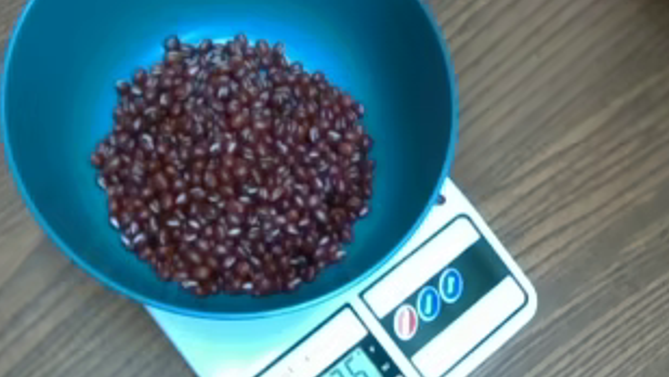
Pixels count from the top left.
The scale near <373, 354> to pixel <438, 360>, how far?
Roughly 0.032 m

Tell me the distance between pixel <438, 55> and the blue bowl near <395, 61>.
Roughly 0.032 m

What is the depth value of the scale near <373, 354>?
Roughly 0.320 m

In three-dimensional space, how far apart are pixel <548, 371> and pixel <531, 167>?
Roughly 0.108 m

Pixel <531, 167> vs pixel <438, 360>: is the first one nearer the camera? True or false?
False

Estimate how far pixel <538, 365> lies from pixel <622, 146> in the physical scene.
Roughly 0.133 m

